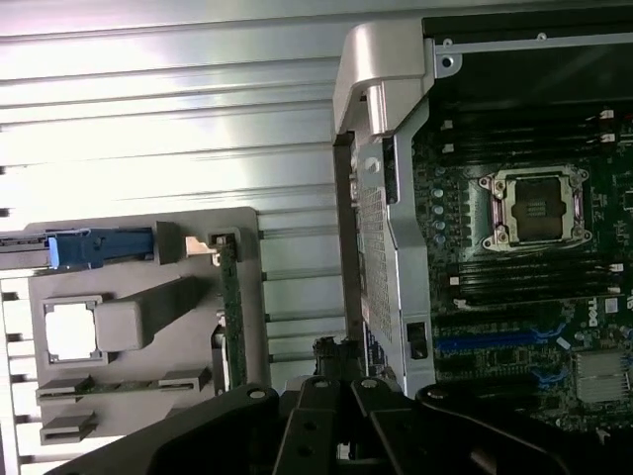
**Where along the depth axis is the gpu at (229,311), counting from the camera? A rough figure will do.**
about 30 cm

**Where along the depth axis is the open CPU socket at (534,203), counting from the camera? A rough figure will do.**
about 35 cm

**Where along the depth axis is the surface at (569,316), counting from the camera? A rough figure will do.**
about 36 cm

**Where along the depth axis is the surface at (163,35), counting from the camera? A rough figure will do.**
about 36 cm

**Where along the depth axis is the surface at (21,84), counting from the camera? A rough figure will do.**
about 36 cm

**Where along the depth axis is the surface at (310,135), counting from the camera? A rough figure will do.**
about 36 cm

